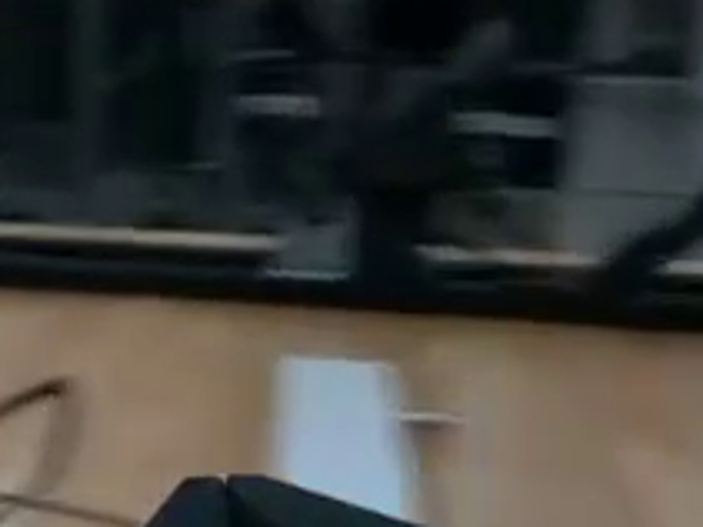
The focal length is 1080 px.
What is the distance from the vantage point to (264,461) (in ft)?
1.73

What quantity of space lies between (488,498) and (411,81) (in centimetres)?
21.3

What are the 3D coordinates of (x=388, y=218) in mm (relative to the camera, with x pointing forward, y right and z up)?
(769, 21, 30)

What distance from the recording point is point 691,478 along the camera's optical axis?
55.0 cm

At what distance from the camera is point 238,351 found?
668 millimetres

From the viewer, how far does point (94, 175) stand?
3.19 m

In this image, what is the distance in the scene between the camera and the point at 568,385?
2.145ft

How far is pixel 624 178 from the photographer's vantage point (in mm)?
4014

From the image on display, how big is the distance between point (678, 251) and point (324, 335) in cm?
24.4

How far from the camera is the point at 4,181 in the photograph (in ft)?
11.43

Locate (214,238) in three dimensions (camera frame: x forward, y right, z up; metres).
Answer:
(0.846, -0.110, 0.019)

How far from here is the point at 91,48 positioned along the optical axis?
9.950ft

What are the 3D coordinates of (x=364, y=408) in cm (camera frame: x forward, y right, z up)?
(46.8, 0.4, -6.2)

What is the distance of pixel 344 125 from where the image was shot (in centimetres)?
57.8
